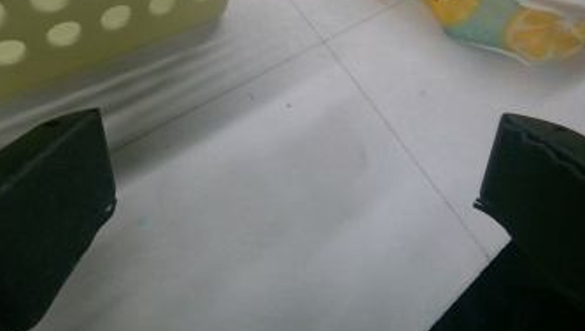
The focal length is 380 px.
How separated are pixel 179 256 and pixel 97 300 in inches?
1.00

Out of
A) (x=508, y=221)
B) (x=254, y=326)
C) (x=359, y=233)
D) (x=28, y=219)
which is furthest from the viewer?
(x=359, y=233)

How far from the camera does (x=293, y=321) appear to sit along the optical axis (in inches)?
4.76

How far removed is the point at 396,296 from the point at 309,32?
0.11 meters

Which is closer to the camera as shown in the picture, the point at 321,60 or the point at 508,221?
the point at 508,221

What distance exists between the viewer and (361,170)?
0.480 feet

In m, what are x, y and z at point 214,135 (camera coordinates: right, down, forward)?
(-0.028, -0.010, 0.132)

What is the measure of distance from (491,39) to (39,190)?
180 mm

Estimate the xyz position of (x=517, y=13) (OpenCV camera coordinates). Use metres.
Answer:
(0.090, -0.061, 0.156)

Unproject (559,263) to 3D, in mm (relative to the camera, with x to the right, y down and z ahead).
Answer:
(48, 18, 71)

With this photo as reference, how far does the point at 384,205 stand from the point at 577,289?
0.257ft

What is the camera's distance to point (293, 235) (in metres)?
0.13

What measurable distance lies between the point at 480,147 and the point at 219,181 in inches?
4.48

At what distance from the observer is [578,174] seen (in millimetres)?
65

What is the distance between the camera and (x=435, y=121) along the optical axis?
0.541ft

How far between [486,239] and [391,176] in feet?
0.15

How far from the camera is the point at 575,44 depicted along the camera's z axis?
180 millimetres

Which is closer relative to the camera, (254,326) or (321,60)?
(254,326)

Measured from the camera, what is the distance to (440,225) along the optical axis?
0.15 meters

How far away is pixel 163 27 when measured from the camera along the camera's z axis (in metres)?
0.13

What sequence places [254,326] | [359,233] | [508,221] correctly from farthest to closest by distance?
[359,233] → [254,326] → [508,221]

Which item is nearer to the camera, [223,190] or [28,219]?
[28,219]

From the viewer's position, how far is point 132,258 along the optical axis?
11.2 centimetres
